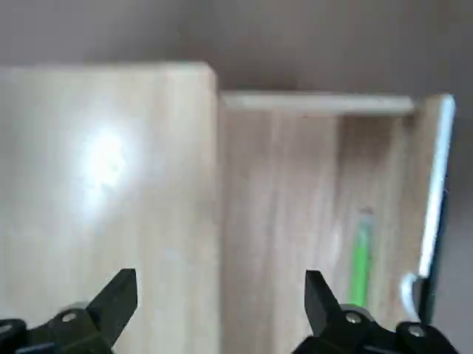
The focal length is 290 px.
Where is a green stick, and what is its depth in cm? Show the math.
Pixel: (360, 257)
Endpoints: (351, 256), (371, 258)
Size in the image = √((371 - 351)² + (258 - 256)²) = 20 px
Actual size ≈ 2.2 cm
Depth = focal length × actual size / size in the image = 290 × 2.2 / 20 = 31.9 cm
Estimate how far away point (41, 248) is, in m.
0.205
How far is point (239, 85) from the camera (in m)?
0.383
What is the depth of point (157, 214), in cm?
19.8
